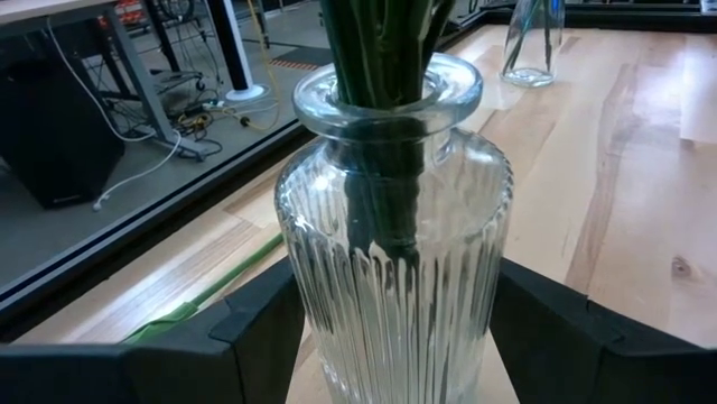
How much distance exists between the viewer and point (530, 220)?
22.4cm

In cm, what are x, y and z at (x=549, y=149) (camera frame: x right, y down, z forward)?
(14.9, -4.4, 28.6)

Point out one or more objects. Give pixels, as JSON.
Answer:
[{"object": "ribbed glass vase", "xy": [391, 258]}, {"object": "green stem", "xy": [202, 297]}]

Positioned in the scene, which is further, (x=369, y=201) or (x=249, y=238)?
(x=249, y=238)

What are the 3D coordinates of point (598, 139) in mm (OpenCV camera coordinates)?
(192, -53, 292)

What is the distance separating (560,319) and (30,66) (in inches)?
96.64

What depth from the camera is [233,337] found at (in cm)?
6.1

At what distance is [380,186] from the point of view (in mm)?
60

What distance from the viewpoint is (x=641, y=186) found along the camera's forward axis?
239mm

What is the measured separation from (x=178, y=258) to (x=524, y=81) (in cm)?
37.5

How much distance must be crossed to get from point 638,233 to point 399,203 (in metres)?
0.21

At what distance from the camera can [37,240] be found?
1625mm

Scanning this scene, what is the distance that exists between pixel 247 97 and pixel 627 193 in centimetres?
283.2

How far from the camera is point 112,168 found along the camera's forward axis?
6.738ft

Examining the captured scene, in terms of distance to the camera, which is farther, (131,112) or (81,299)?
(131,112)

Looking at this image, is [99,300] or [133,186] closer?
[99,300]

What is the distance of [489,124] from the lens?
330mm

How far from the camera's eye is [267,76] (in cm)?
309.8
